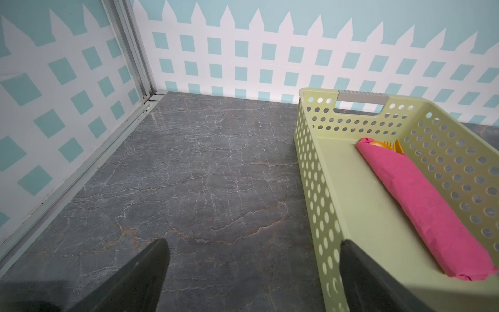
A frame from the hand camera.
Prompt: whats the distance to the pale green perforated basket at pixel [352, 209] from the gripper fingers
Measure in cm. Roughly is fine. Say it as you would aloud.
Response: Eighteen centimetres

